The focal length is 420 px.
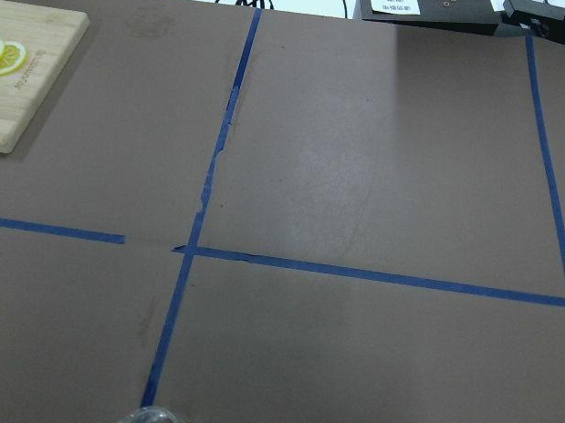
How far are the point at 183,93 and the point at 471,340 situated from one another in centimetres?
44.3

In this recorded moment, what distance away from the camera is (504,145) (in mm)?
525

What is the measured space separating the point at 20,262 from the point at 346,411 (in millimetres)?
354

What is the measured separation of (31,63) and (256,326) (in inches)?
17.42

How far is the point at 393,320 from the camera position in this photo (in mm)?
417

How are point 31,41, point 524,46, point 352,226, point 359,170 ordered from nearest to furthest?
point 352,226, point 359,170, point 31,41, point 524,46

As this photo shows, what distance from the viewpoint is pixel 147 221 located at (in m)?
0.461

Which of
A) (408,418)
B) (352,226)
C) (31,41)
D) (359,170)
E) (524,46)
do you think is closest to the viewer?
(408,418)

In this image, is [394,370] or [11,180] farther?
[11,180]

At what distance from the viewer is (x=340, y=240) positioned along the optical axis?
17.99 inches

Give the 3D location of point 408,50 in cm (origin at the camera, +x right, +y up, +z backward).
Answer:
(18.0, 23.0, -60.1)

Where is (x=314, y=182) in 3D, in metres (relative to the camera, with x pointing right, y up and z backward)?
(0.037, 0.034, -0.491)

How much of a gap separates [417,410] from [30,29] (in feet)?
2.155

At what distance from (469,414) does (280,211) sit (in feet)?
0.877

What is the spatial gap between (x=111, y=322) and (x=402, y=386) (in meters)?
0.282

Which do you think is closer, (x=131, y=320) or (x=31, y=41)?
(x=131, y=320)

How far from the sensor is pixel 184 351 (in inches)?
15.64

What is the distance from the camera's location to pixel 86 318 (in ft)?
1.344

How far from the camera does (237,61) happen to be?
58.0 centimetres

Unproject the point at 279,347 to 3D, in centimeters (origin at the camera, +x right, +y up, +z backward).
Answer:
(-0.3, -13.0, -40.2)

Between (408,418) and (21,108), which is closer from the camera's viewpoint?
(408,418)

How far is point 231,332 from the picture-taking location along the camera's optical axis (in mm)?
407

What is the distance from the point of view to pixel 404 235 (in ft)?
1.516
